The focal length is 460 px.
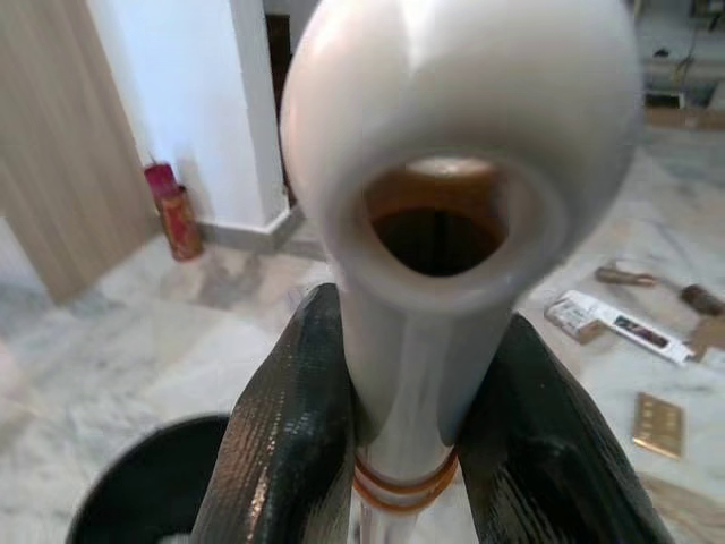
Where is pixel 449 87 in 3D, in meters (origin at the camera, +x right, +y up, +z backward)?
(0.009, 0.020, -0.051)

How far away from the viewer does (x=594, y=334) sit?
112.7cm

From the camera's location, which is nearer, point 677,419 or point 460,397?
point 460,397

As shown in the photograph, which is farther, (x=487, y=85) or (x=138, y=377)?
(x=138, y=377)

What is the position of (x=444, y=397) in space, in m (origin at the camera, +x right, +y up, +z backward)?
(0.011, -0.018, -0.065)

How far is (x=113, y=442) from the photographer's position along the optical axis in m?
0.923

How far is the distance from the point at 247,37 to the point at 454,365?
4.142ft

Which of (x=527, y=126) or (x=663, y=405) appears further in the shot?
(x=663, y=405)

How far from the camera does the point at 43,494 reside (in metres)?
0.849

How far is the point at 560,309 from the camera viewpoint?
117.7 cm

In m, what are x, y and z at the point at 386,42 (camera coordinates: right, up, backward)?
(0.002, 0.026, -0.051)

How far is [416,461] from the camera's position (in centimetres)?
8.0

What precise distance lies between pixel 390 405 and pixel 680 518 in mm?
1019

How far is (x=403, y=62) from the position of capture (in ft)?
0.167

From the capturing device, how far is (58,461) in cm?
89.4

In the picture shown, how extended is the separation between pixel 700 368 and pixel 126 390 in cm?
130.8

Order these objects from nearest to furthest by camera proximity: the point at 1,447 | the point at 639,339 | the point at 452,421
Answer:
the point at 452,421
the point at 1,447
the point at 639,339

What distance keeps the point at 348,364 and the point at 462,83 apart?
41 millimetres

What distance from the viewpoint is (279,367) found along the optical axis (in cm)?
6.6

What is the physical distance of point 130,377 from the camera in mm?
1049

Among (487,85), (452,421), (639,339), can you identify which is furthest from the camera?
(639,339)

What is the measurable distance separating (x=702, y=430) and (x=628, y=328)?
0.268m

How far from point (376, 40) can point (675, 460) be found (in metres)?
1.099
